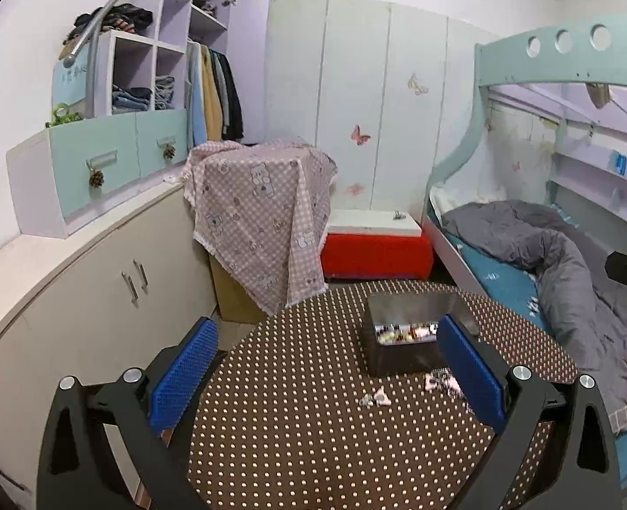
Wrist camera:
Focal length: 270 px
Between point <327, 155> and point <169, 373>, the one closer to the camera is point <169, 373>.
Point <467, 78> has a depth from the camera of 1.29 m.
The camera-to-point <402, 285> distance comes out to 0.49 m.
